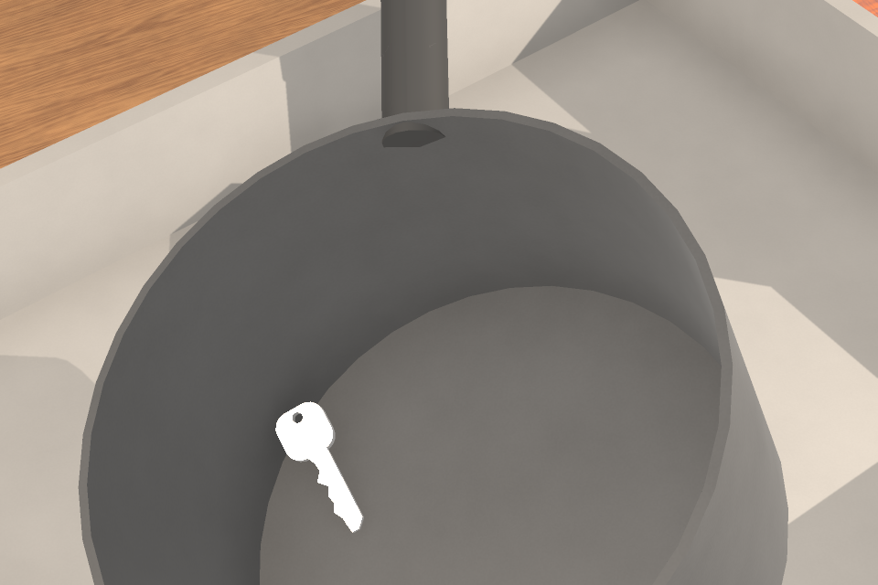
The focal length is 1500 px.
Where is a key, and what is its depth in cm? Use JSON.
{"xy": [315, 449], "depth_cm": 54.6}
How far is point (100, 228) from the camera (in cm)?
67.4
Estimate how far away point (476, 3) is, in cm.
73.0
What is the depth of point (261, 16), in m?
1.878
